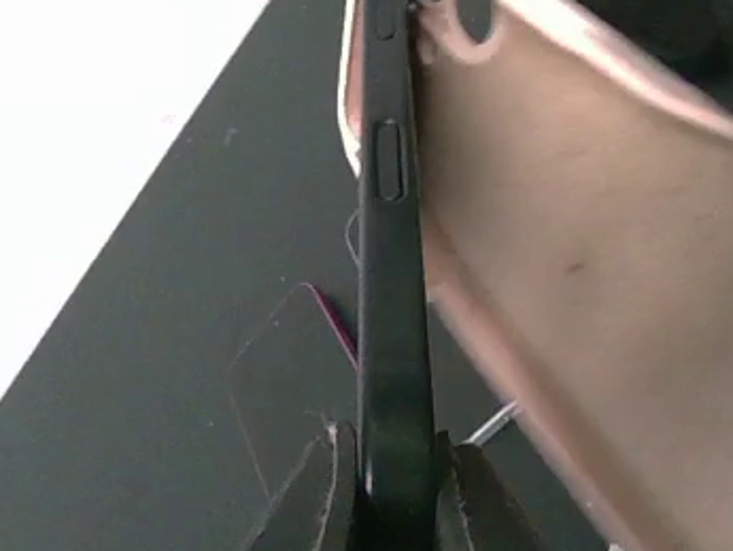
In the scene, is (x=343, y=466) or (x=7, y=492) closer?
(x=343, y=466)

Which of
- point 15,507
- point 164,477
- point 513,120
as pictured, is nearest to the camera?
point 513,120

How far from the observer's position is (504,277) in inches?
7.10

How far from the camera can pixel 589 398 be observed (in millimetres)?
171

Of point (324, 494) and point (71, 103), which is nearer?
point (324, 494)

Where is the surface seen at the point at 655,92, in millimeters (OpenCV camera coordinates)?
(48, -31, 136)

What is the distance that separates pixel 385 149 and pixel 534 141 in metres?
0.059

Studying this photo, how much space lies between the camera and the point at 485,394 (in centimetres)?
32.5

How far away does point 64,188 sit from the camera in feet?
2.013

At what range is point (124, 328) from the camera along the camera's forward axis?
22.18 inches

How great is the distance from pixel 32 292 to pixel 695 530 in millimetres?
571

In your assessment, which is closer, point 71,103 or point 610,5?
point 610,5

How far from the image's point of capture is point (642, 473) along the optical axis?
0.165m

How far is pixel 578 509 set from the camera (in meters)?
0.285

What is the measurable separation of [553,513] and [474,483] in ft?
0.736

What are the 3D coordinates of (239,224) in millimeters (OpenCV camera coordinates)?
(-78, -32, 516)

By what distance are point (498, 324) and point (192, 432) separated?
0.309 meters

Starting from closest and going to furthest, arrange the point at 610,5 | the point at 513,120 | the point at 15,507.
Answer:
the point at 513,120, the point at 610,5, the point at 15,507

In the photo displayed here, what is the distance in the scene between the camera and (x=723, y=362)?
14.3cm

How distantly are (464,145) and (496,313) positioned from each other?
0.123ft

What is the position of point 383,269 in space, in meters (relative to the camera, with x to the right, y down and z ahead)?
(0.002, -0.001, 0.099)

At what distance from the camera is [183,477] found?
449mm

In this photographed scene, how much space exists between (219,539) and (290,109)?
26.2 cm
